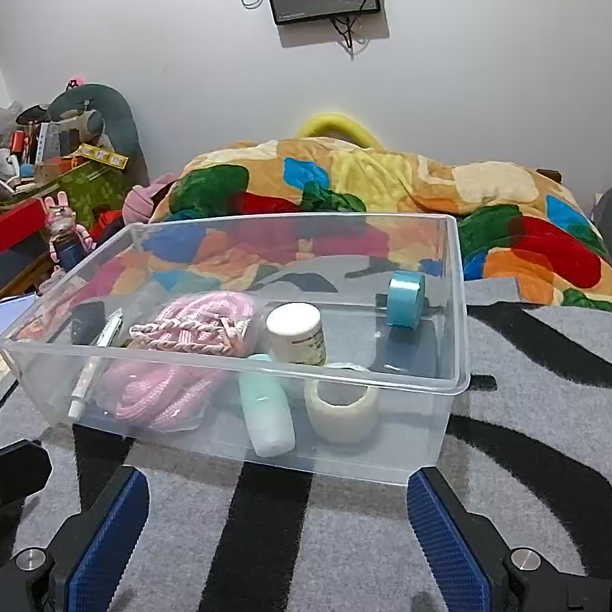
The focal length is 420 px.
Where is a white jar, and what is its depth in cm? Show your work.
Location: (297, 331)
Edge pixels: (266, 334), (323, 334)
Span in the image = 323 − 266 = 57 px
True span ≈ 2.9 cm
Distance from the camera = focal length × true span ÷ span in the image = 420 × 2.9 ÷ 57 = 21.4 cm
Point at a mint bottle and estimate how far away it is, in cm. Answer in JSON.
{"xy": [266, 413], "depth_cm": 17.9}
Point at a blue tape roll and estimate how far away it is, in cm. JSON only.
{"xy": [404, 299], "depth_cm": 25.1}
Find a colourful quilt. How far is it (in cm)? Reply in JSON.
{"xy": [385, 188], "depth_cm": 76.6}
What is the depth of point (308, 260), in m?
0.295
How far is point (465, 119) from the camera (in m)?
1.290
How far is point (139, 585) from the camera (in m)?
0.170
